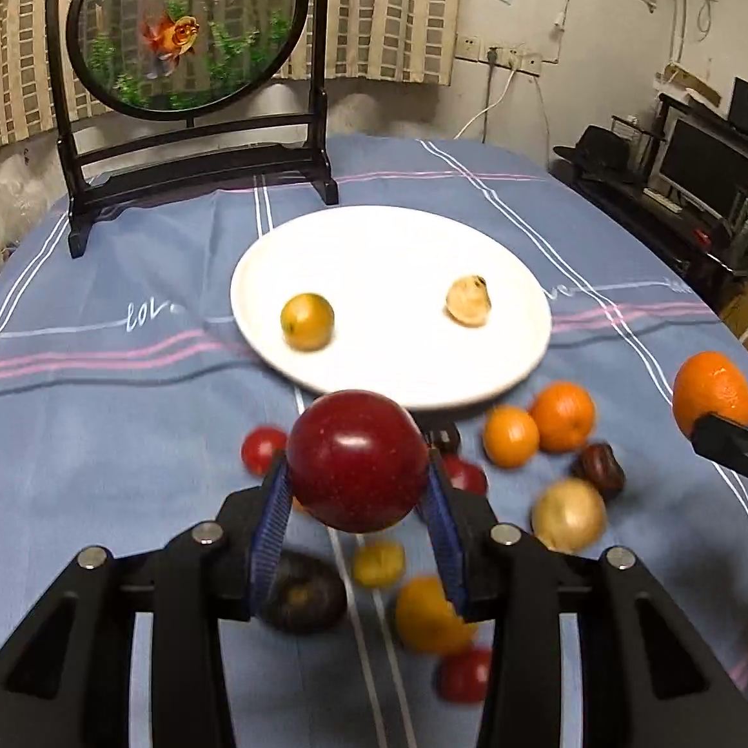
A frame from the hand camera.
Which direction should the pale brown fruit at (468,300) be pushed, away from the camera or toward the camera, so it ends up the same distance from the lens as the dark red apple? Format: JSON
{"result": "toward the camera"}
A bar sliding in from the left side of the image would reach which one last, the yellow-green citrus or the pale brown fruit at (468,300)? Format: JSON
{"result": "the pale brown fruit"}
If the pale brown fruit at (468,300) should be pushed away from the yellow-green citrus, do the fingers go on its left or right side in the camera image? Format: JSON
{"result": "left"}
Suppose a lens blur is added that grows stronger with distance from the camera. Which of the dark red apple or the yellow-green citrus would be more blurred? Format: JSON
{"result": "the yellow-green citrus"}
